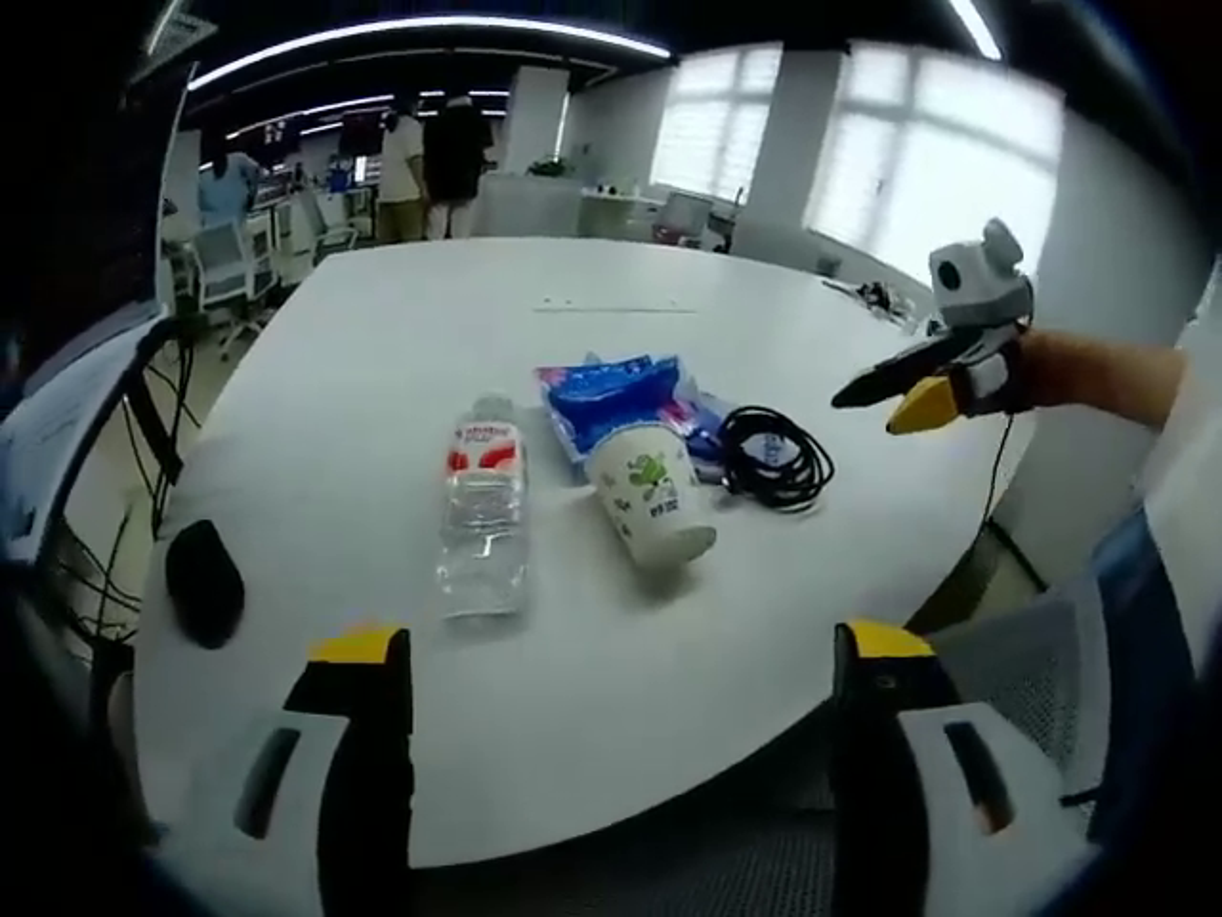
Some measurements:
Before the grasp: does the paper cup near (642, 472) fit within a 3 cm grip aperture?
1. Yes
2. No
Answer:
2.
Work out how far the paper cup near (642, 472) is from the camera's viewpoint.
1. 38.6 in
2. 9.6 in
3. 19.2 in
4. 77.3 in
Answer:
2.
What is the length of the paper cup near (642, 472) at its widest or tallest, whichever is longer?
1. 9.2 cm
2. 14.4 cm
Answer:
1.
